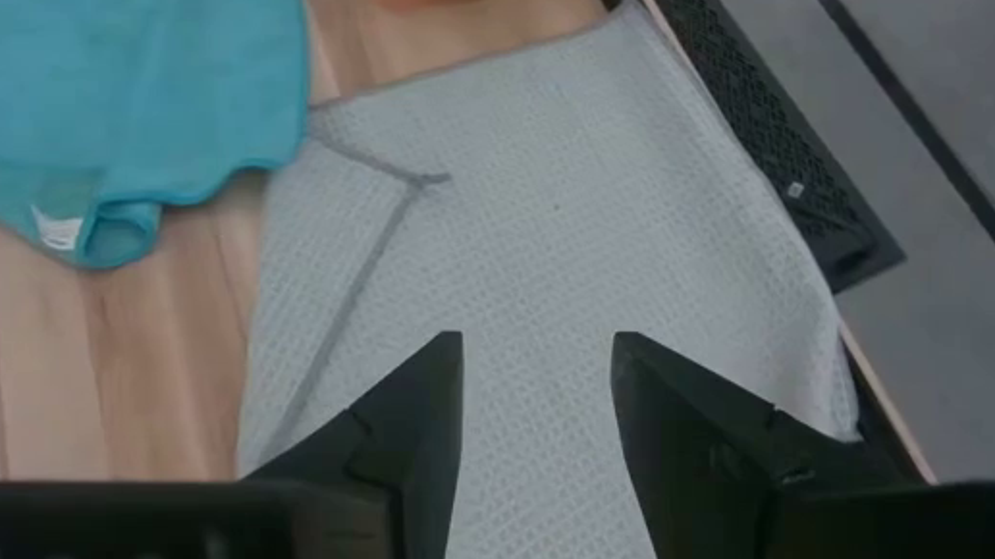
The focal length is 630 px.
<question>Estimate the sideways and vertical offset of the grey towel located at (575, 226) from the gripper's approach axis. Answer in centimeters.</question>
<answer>right 5.2 / down 7.8</answer>
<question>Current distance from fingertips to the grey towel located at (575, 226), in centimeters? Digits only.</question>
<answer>31.1</answer>
